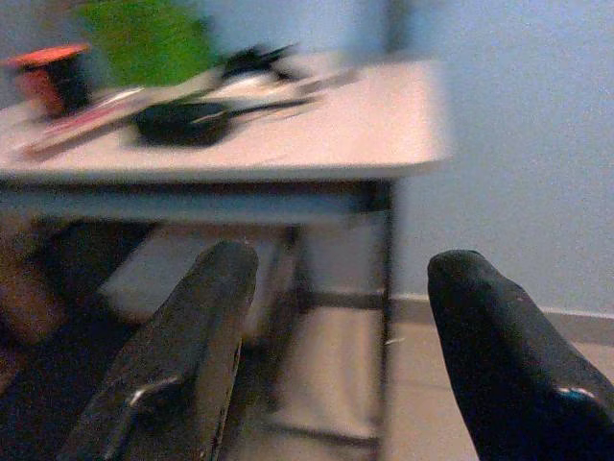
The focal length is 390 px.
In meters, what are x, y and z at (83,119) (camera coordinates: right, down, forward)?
(-0.268, -0.130, 0.461)

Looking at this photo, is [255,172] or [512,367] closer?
[512,367]

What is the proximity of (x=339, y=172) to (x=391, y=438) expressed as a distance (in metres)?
0.729

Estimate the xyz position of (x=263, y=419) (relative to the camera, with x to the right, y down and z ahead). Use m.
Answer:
(-0.108, 0.431, 0.887)

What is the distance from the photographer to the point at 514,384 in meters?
0.062

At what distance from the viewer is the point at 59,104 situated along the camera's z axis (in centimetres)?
49.4

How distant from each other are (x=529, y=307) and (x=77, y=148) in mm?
490

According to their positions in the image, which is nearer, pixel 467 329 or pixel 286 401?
pixel 467 329

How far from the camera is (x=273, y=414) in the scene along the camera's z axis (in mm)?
891

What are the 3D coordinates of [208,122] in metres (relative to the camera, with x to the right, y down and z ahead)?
(-0.098, -0.103, 0.375)

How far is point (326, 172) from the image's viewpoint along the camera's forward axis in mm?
326

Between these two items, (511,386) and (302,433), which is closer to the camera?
(511,386)

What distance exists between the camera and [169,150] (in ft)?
1.291

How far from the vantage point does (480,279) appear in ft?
0.262

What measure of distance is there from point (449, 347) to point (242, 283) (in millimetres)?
49

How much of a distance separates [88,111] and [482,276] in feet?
1.770

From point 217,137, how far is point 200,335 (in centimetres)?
35.9

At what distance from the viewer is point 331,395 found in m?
0.898

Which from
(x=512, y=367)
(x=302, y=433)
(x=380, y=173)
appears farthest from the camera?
(x=302, y=433)

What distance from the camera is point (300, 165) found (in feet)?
1.084

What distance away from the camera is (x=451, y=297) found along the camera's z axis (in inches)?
3.45

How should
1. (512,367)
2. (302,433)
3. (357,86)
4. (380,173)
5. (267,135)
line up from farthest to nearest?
(302,433) → (357,86) → (267,135) → (380,173) → (512,367)

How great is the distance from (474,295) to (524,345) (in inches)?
0.61
